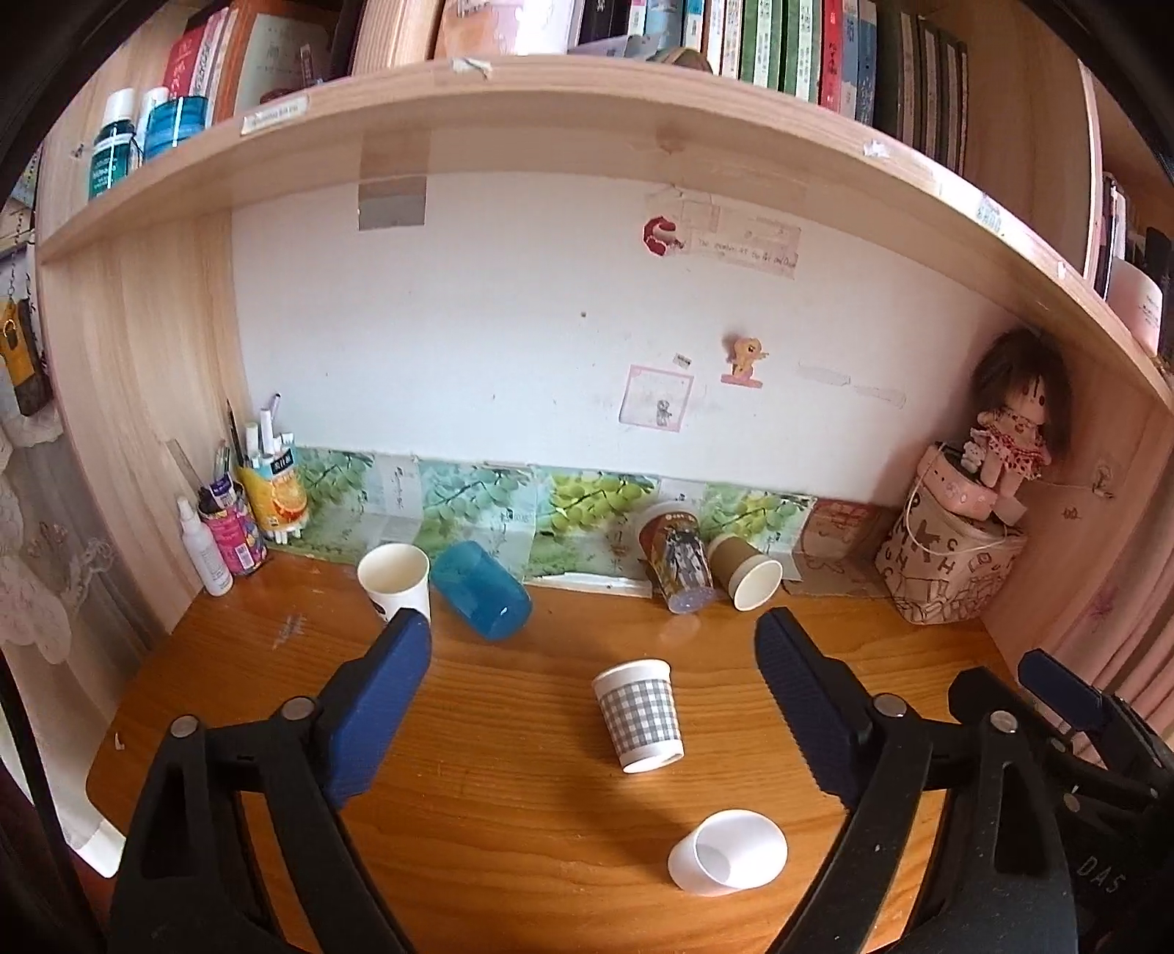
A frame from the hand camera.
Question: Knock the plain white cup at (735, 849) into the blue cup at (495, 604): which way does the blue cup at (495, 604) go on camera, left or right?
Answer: Left

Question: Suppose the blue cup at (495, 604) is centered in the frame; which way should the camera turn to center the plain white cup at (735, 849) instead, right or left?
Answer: Right

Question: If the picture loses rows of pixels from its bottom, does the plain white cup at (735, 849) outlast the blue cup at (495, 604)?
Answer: No

